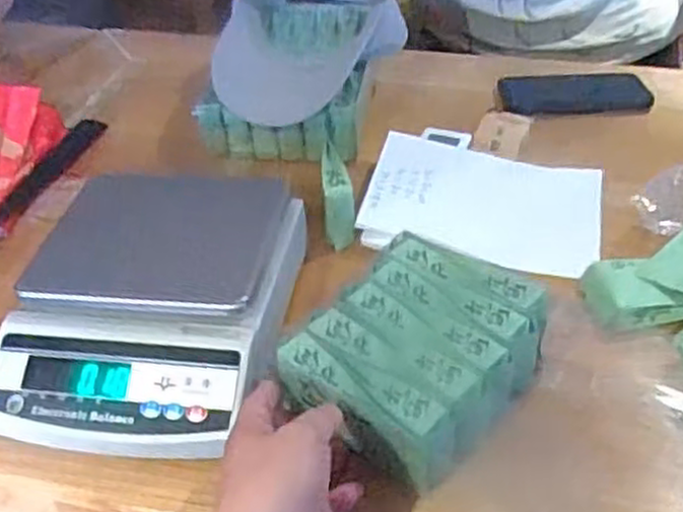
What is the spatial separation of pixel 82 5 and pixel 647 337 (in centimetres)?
167.7

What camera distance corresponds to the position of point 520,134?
811mm

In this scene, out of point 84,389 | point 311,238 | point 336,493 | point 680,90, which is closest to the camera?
point 336,493

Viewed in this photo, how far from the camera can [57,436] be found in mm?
546

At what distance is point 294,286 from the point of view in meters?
0.669

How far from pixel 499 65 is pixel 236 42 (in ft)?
1.129

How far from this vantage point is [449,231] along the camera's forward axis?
70.6 cm

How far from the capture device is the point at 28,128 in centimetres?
82.0

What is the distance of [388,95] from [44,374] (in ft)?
1.711

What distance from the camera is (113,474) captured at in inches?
21.26

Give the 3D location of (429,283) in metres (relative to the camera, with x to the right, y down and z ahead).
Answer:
(0.067, 0.021, 0.591)

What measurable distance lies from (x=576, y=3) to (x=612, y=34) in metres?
0.086

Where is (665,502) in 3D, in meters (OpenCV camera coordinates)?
(0.207, 0.158, 0.502)

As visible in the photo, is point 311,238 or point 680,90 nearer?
point 311,238

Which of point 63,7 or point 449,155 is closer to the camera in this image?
point 449,155

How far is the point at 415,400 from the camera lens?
505mm

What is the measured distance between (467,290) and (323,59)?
39.4 cm

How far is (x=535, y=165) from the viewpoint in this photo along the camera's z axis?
0.779 meters

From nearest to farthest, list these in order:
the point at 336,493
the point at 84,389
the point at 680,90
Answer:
the point at 336,493
the point at 84,389
the point at 680,90

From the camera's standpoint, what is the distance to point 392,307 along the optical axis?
0.571 m

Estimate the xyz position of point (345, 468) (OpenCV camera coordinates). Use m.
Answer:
(0.003, 0.148, 0.545)

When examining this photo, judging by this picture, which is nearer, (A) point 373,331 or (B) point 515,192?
(A) point 373,331

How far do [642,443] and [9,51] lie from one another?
973 mm
